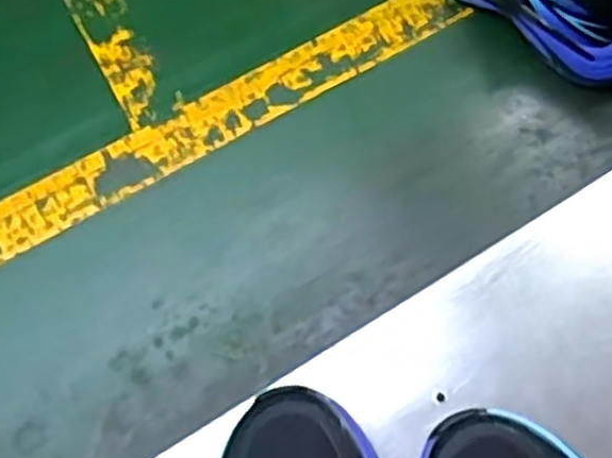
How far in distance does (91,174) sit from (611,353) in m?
0.326

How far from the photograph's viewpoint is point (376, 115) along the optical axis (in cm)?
51.7

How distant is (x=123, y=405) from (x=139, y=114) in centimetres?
18.0

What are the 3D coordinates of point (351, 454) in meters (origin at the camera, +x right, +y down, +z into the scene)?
(0.024, 0.104, 0.385)

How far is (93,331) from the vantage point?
49.2cm

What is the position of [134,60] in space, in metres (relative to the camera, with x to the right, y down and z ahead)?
(-0.106, -0.111, 0.554)

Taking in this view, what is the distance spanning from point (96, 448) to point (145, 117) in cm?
19.9

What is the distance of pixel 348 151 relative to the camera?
0.508 metres

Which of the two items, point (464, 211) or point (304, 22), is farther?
point (304, 22)

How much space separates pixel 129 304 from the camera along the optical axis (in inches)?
19.46

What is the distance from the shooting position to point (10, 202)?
0.531 metres

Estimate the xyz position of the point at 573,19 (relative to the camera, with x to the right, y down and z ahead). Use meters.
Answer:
(0.159, -0.124, 0.454)

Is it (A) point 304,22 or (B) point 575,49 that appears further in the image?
(A) point 304,22

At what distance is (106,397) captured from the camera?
0.477 metres

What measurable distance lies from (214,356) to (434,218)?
0.147 metres

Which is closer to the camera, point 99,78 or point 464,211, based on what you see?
point 464,211

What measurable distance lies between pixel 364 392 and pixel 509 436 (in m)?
0.087

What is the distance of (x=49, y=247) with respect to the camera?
20.44 inches

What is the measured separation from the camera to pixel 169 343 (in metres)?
0.481

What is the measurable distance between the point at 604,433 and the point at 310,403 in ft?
0.494

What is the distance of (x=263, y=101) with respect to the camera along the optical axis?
0.529 meters
